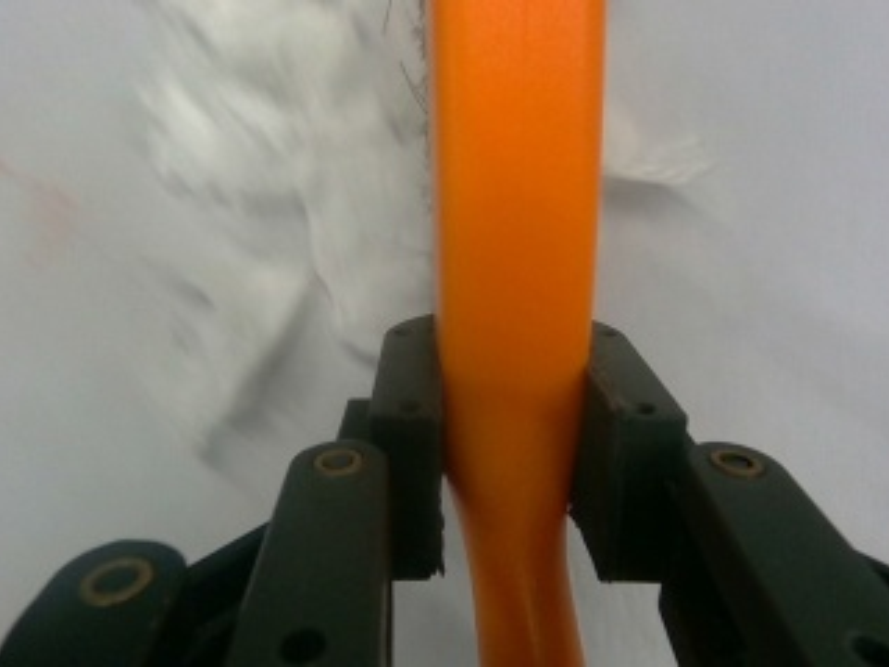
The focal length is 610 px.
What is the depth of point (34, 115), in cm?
19.4
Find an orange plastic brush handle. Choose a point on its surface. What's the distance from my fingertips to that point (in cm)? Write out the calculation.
Where the fingertips would meet: pixel (494, 368), depth ≈ 11.2 cm
Orange plastic brush handle: pixel (515, 48), depth ≈ 7.5 cm
Ahead = object depth - fingertip depth = 7.5 - 11.2 = -3.7 cm
Right of the fingertips ≈ 0.0 cm
Down from the fingertips ≈ -4.2 cm
Straight-line distance = √(ahead² + right² + down²) = √((-3.7)² + 0.0² + (-4.2)²) = 5.6 cm
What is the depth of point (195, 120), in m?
0.18
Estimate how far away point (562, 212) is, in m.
0.08
